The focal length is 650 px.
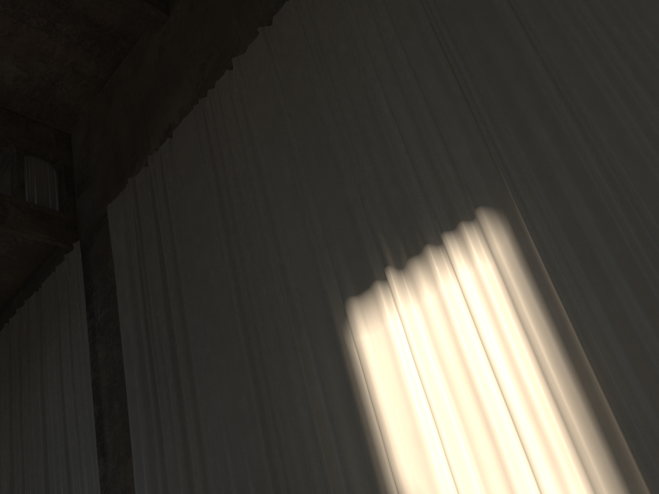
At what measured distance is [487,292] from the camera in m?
5.39

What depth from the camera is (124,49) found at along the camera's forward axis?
12.0 meters

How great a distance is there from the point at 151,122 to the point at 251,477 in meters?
6.38

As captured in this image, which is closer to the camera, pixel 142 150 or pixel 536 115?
pixel 536 115

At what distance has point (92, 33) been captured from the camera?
11602 millimetres

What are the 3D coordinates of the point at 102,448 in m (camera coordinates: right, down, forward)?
(-3.38, 2.99, 9.42)

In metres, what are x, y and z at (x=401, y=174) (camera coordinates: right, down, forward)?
(0.70, -0.69, 6.41)

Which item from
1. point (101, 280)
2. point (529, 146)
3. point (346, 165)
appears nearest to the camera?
point (529, 146)

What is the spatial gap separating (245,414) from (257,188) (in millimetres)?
2754

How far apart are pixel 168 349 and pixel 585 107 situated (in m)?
5.72

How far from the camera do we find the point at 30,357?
1166 cm

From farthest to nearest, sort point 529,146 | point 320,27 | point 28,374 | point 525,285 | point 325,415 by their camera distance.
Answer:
point 28,374
point 320,27
point 325,415
point 529,146
point 525,285

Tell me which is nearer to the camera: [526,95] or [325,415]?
[526,95]

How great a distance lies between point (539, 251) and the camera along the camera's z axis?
16.7 feet

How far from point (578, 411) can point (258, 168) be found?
16.2 feet

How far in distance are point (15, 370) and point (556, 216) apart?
10538 mm

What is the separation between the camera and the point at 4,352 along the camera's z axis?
41.4ft

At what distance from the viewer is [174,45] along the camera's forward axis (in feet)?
35.8

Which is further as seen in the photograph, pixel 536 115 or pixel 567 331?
pixel 536 115

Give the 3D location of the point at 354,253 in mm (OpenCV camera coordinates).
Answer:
(250, 69, 6612)

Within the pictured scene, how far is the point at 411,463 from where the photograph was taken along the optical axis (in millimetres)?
5456

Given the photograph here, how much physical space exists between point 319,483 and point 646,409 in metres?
3.11

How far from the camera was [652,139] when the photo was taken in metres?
4.83
